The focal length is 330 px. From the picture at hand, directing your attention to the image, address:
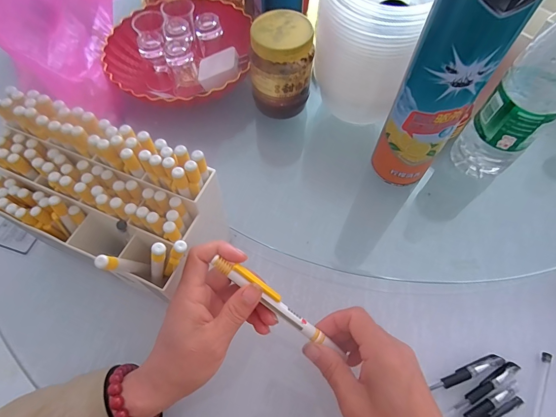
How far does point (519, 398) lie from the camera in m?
0.308

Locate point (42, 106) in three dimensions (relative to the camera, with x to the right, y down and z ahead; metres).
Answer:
(-0.204, -0.088, 0.285)

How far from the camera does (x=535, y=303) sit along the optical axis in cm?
36.1

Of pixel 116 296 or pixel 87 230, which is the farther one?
pixel 116 296

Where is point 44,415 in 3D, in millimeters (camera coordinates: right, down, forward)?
(-183, 163, 247)

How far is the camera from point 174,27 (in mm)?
448

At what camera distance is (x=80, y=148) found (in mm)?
280

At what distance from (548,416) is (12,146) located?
542 millimetres

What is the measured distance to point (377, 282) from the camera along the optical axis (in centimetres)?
37.1

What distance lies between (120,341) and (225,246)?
181 millimetres

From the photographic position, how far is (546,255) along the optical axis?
377mm

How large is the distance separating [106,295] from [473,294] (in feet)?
1.333

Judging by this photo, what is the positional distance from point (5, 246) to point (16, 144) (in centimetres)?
17.0

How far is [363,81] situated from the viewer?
0.383m

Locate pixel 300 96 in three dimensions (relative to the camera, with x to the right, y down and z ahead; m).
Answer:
(0.028, -0.139, 0.421)

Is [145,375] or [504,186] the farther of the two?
[504,186]

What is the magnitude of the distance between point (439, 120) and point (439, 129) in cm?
1.1

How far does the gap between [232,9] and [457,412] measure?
1.853 ft

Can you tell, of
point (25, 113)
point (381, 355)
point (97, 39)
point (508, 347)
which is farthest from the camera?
point (97, 39)

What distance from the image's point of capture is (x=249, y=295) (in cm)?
25.3

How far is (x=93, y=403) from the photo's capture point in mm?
244

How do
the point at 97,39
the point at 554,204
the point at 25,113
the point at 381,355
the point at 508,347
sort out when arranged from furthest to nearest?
1. the point at 554,204
2. the point at 97,39
3. the point at 508,347
4. the point at 25,113
5. the point at 381,355

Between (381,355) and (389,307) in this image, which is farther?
(389,307)
